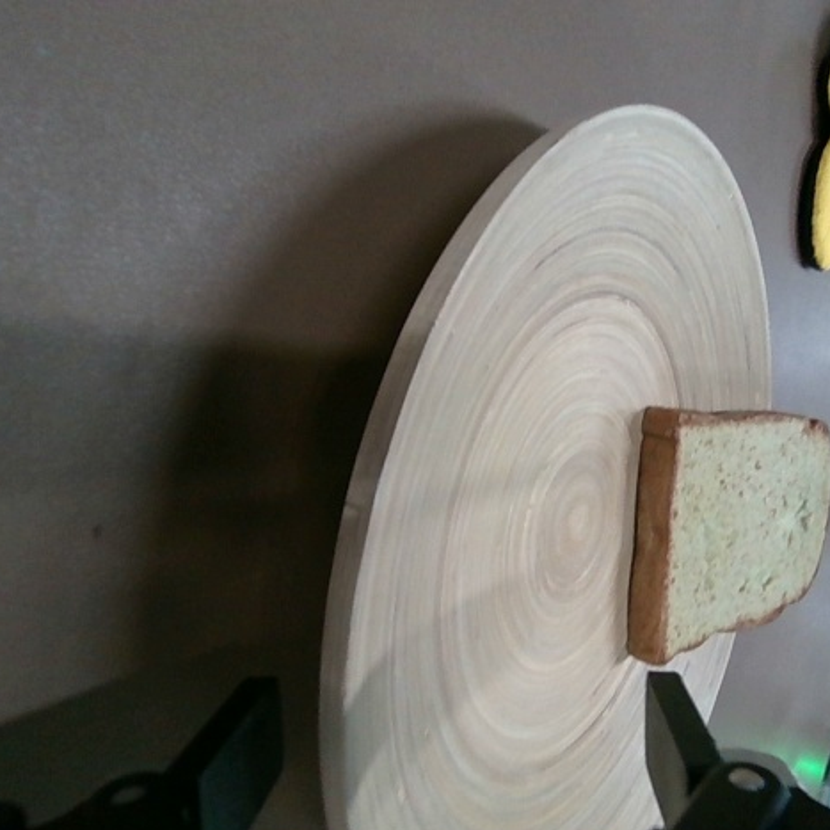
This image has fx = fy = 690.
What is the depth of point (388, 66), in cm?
17.7
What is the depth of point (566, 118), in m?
0.249
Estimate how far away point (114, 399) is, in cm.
13.3
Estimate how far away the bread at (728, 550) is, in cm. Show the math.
Real size: about 10.6 cm
Opposite edges: (723, 629), (739, 413)
Size in pixels = sqrt((739 - 723)^2 + (629 - 413)^2) = 217 px
Distance = focal length * real size / size in pixels = 690 * 10.6 / 217 = 33.7 cm
